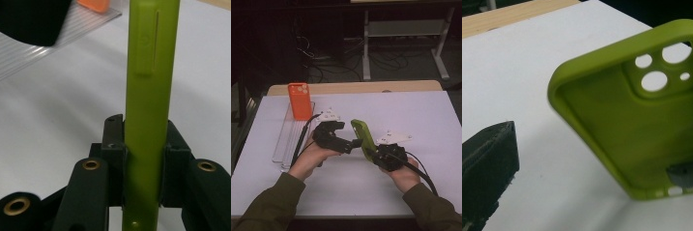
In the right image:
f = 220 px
depth order the case @ (641, 119) vs the surface at (596, 63) - farther ... the case @ (641, 119)
the surface at (618, 56) depth (from camera) ... 8 centimeters
the surface at (525, 187) vs the surface at (679, 125) farther ... the surface at (525, 187)
camera-to-surface at (566, 190) distance ... 20 centimeters
3D dist the surface at (679, 125) to the case @ (641, 119) ... 2 centimeters
which farther the surface at (683, 145) or the surface at (630, 218) ... the surface at (630, 218)
